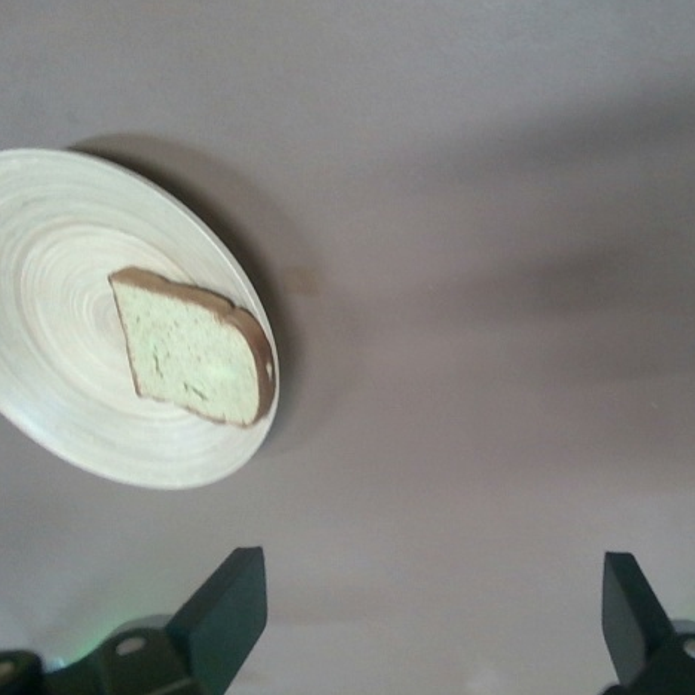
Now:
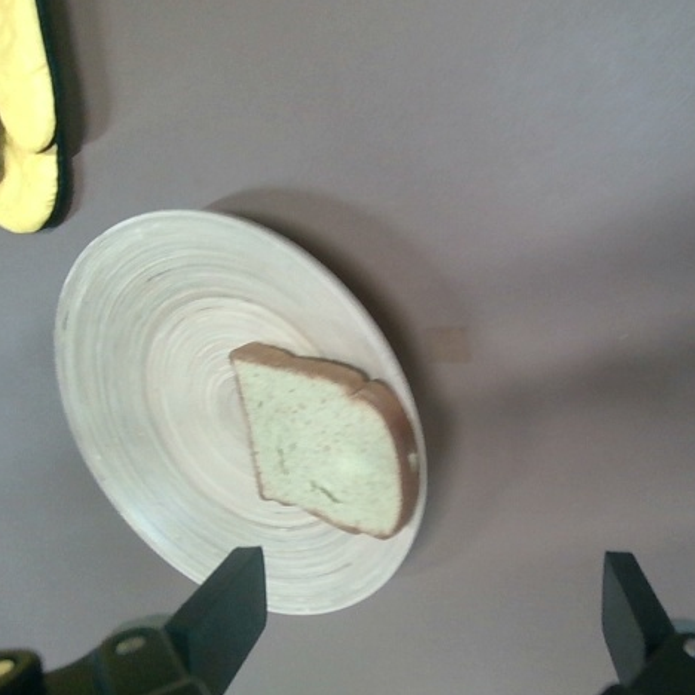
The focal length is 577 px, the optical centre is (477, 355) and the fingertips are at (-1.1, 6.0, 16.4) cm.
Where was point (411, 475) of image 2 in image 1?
[267, 381]
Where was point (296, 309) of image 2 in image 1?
[169, 244]
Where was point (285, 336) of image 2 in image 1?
[160, 263]
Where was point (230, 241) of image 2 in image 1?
[108, 182]
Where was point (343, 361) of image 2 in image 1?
[212, 289]
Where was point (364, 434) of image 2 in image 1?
[230, 349]
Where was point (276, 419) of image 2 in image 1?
[153, 333]
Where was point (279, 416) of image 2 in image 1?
[156, 330]
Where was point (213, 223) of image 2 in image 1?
[91, 166]
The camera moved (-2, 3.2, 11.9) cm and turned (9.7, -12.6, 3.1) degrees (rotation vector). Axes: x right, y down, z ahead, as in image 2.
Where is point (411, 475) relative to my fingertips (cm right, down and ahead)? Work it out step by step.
In image 1: (267, 381)
Lens distortion: small, but the shift is too small to rely on once the turn is undone
Depth by eye ≈ 33.1 cm
Right of the camera = (x − centre x) × depth ÷ focal length = (411 − 477) × 33.1 ÷ 577 = -3.8 cm
Down from the camera = (y − centre y) × depth ÷ focal length = (475 − 355) × 33.1 ÷ 577 = 6.9 cm
From the fingertips = (right, down, depth) − fingertips = (-3.8, 6.9, 33.1) − (-1.1, 6.0, 16.4) = (-2.7, 0.9, 16.7) cm
Between the fingers? no
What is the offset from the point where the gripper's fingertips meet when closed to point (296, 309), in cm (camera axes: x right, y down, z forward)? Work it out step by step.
In image 1: (169, 244)
Lens distortion: small
Corrected for the turn = (169, 244) rotated by (-9.7, 12.6, -3.1) degrees = (318, 360)
Parallax in y = 360 − 309 = 51 px
Pixels from centre = 360 − 355 = 5 px
Depth = (focal length × move down − pixels from centre × move ahead) ÷ parallax = (577 × 3.2 − 5 × 11.9) ÷ 51 = (1846.4 − 59.5) ÷ 51 = 1786.9 ÷ 51 = 35.0 cm
Right of the camera = (x − centre x) × depth ÷ focal length = (296 − 477) × 35.0 ÷ 577 = -11.0 cm
Down from the camera = (y − centre y) × depth ÷ focal length = (309 − 355) × 35.0 ÷ 577 = -2.8 cm
From the fingertips = (right, down, depth) − fingertips = (-11.0, -2.8, 35.0) − (-1.1, 6.0, 16.4) = (-9.9, -8.8, 18.6) cm
Between the fingers? no
